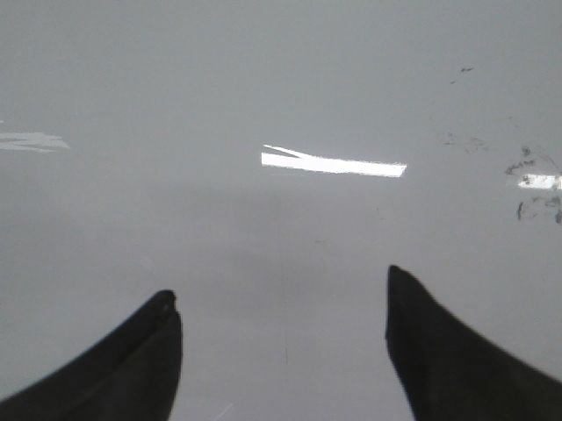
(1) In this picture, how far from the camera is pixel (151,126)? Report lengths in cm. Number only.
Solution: 34.9
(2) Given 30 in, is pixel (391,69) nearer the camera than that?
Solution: Yes.
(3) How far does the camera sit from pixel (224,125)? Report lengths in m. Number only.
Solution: 0.347
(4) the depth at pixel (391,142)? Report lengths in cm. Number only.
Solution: 34.4
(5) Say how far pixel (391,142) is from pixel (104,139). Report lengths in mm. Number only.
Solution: 230
